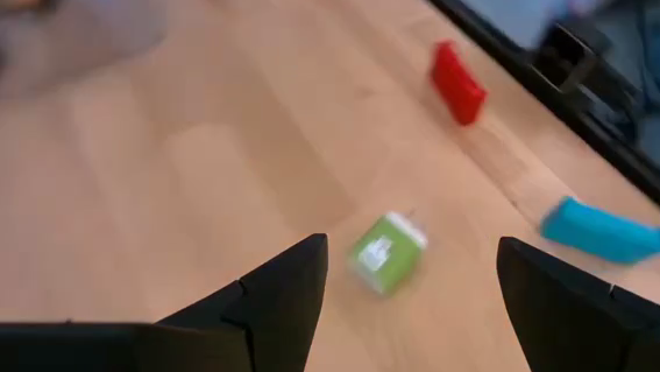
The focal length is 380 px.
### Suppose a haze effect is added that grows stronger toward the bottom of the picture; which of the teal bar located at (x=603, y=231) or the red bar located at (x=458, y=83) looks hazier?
the teal bar

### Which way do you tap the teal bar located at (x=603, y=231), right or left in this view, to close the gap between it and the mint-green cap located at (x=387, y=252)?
left

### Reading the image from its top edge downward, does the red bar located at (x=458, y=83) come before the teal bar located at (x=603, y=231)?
yes

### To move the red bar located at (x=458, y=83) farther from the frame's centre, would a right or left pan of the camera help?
left

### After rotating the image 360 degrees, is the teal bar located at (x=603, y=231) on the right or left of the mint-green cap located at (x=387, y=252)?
right

